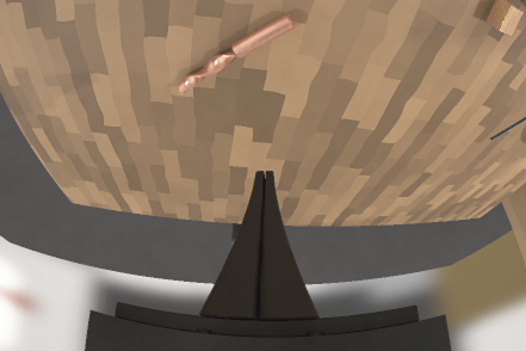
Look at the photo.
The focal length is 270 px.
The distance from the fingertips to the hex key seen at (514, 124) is thirty-four centimetres.
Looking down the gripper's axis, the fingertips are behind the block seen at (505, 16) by ten centimetres.
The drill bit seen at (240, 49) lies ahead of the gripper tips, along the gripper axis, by nine centimetres.
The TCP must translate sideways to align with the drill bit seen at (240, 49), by two centimetres to the left.
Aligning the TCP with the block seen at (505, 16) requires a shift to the right.
